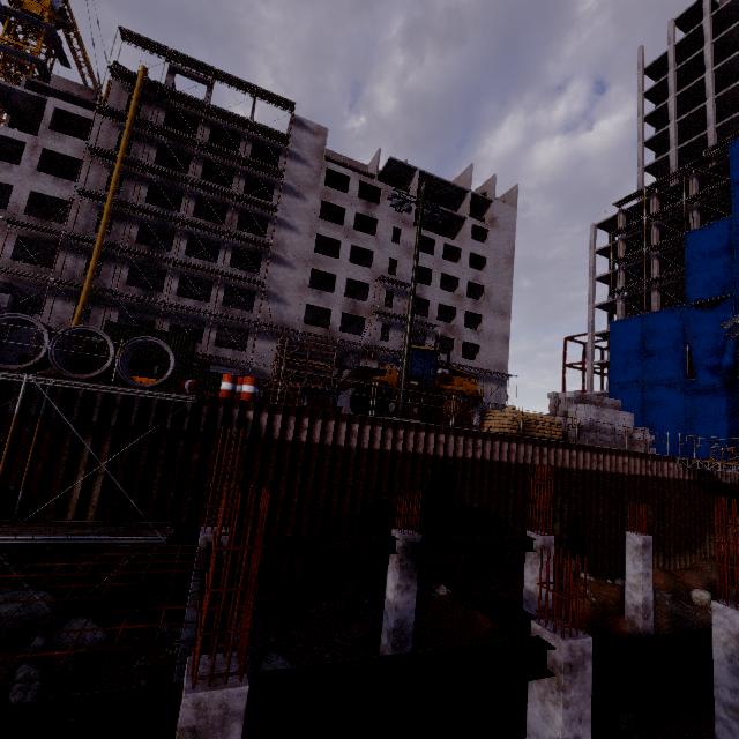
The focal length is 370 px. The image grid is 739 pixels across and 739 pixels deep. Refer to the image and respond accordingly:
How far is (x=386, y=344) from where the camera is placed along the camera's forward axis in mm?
42031

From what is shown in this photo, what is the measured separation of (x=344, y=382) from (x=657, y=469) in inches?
739

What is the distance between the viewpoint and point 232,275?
3459 centimetres

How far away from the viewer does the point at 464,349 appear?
5097 centimetres

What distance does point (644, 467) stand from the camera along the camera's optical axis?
20.8m

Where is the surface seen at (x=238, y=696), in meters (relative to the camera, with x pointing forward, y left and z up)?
(3.69, 1.31, -3.27)

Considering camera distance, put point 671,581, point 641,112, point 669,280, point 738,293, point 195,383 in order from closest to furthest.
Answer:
point 195,383
point 671,581
point 738,293
point 669,280
point 641,112

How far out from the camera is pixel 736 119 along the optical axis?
140ft

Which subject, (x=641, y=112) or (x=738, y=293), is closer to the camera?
(x=738, y=293)

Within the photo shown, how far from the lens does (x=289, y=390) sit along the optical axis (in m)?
14.4

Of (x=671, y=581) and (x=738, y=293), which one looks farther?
(x=738, y=293)

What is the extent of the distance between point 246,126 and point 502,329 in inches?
1483

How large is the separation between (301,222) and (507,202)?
32344mm

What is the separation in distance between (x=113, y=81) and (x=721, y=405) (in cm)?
6358

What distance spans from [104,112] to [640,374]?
59261mm

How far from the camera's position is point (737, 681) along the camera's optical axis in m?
7.19

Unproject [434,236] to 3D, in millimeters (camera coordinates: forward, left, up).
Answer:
(46250, -8166, 16693)

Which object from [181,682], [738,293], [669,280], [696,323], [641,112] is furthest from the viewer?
[641,112]

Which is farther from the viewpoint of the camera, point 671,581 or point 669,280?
point 669,280

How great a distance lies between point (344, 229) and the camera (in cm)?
4150

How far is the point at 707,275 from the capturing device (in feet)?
121

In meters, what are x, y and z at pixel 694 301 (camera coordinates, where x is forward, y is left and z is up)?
(37.66, -33.13, 6.88)

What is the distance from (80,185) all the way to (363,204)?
26796 millimetres
